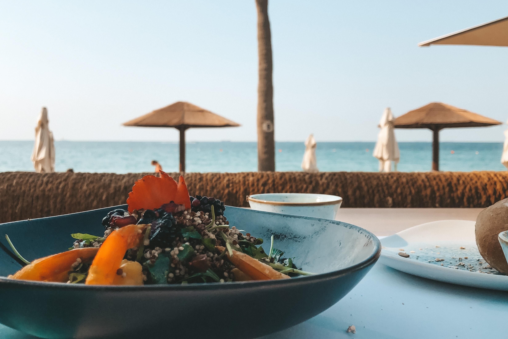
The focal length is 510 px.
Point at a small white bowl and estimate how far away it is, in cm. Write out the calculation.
Pixel: (296, 204)
Edges: (246, 198), (340, 206)
Span in the image = √((340 − 246)² + (206 − 198)²) = 94 px
True span ≈ 9.9 cm
Distance = focal length × true span ÷ span in the image = 510 × 9.9 ÷ 94 = 53.7 cm
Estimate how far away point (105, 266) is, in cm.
28.3
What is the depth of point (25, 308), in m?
0.259
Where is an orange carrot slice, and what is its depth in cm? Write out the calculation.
Pixel: (55, 265)
Edges: (11, 277), (99, 249)
Span in the image = √((99 − 11)² + (277 − 249)²) = 92 px
True span ≈ 5.6 cm
Distance = focal length × true span ÷ span in the image = 510 × 5.6 ÷ 92 = 31.0 cm
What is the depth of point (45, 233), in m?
0.433
